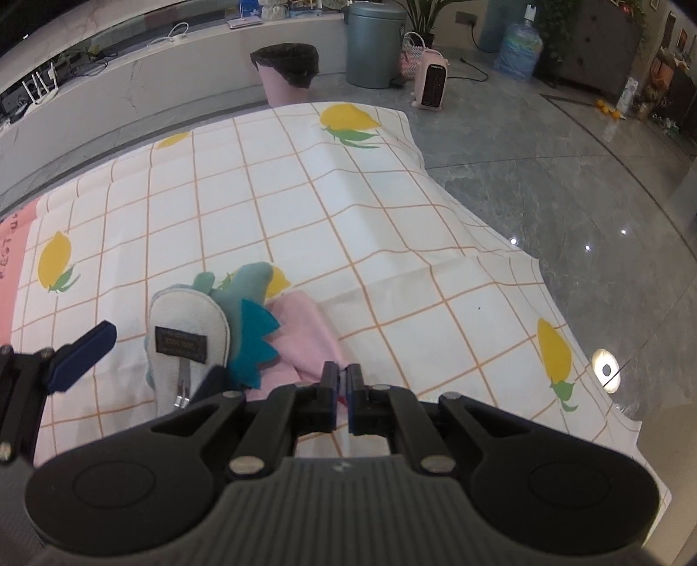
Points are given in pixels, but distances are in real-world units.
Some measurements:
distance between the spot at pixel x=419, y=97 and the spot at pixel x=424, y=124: 14.6 centimeters.
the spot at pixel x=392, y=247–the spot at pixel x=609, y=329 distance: 81.9 centimeters.
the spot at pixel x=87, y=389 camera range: 16.2 centimeters.
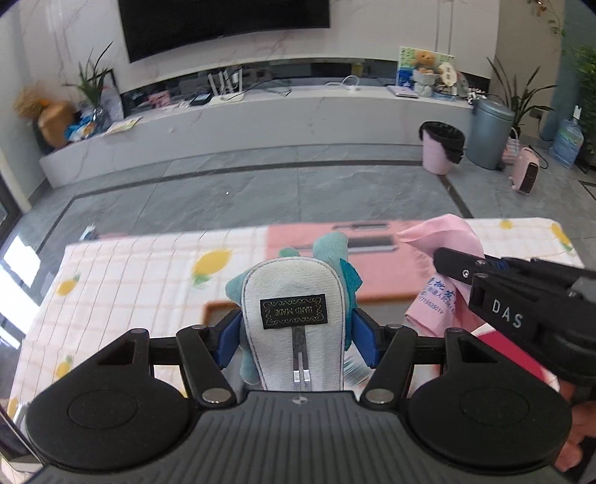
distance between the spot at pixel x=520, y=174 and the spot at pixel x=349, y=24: 127.0 centimeters.
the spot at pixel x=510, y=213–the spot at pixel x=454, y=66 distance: 102.0 centimeters.
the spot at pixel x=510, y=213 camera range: 107.4 centimeters.
